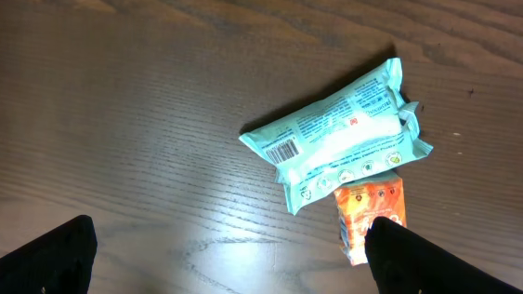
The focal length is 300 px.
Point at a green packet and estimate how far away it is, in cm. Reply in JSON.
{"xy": [346, 139], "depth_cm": 22.9}
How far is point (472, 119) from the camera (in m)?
0.245
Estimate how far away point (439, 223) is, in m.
0.273
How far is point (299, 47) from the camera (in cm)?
23.6
